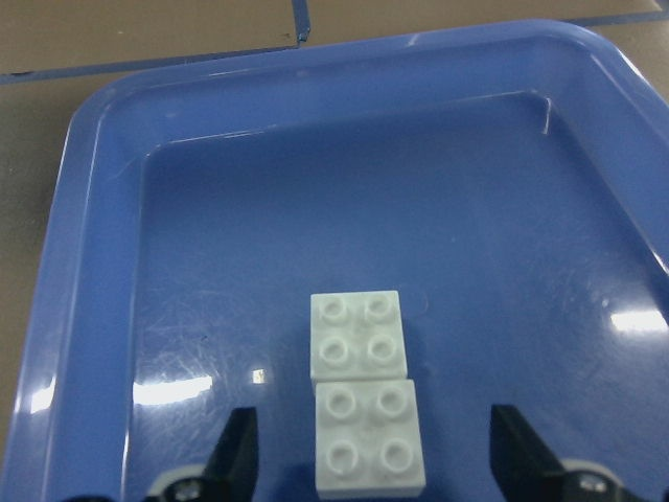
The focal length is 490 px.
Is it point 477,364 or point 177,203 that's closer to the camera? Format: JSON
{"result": "point 477,364"}
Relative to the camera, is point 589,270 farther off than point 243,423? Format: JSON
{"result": true}
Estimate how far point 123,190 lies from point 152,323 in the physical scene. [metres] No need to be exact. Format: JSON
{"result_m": 0.07}
